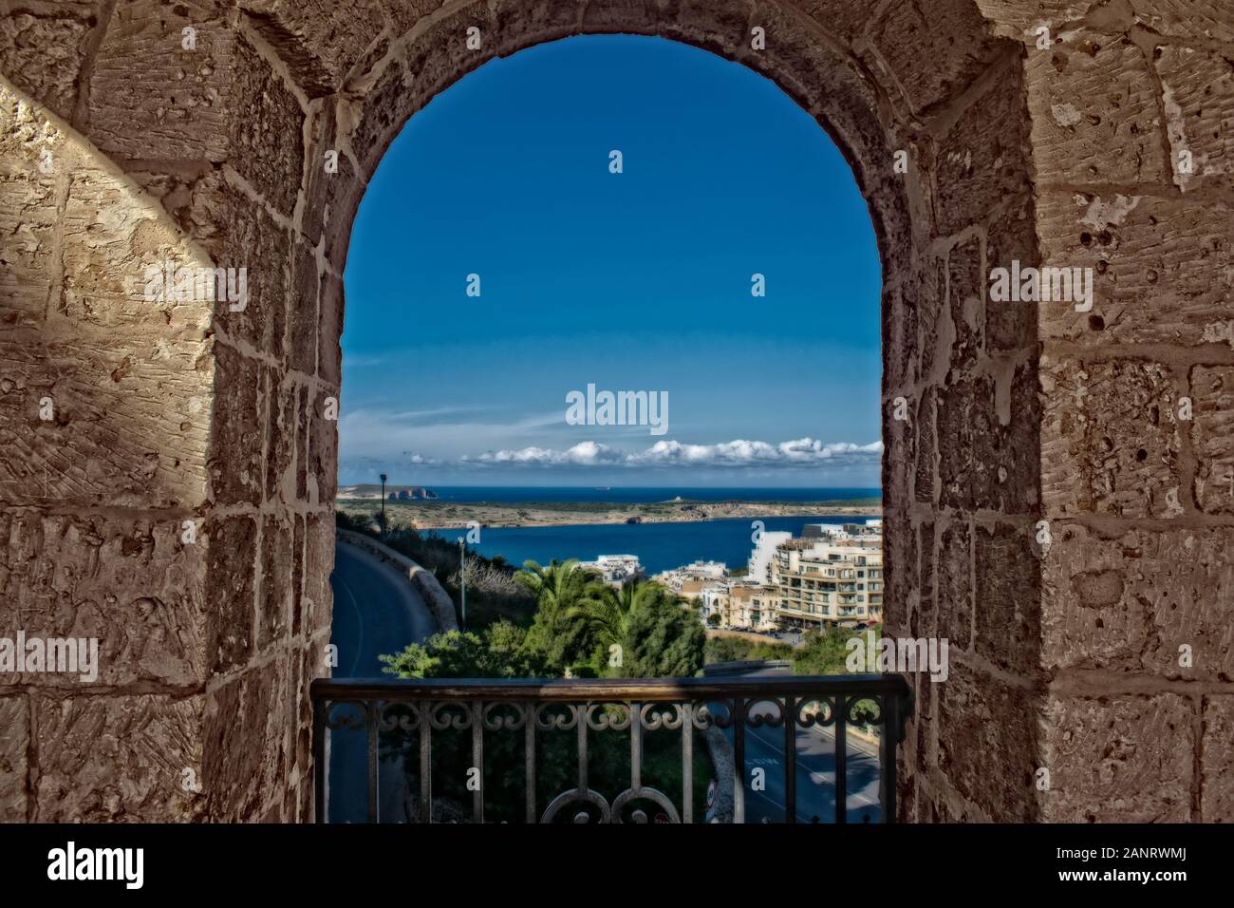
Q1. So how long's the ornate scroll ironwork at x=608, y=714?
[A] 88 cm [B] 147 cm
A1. B

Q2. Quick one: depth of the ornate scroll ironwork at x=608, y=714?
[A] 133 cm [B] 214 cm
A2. B

